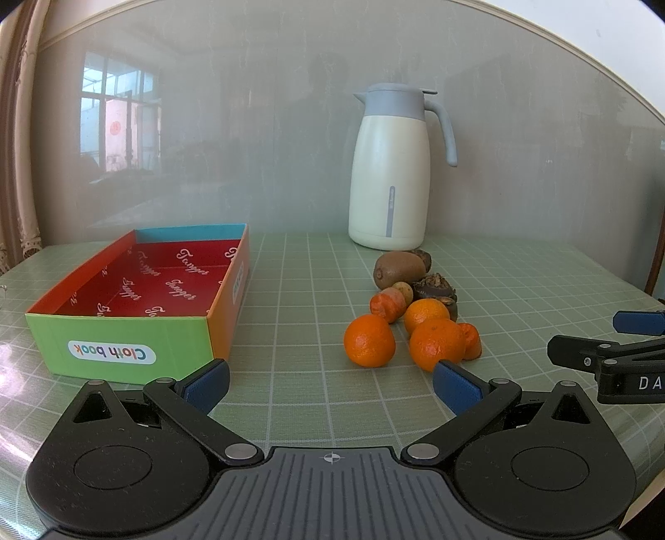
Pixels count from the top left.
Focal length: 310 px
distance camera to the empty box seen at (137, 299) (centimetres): 29.9
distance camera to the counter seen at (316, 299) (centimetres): 32.6
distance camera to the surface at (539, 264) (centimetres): 45.8
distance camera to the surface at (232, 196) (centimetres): 54.0
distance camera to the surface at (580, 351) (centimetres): 13.2
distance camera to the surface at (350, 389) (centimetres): 20.5
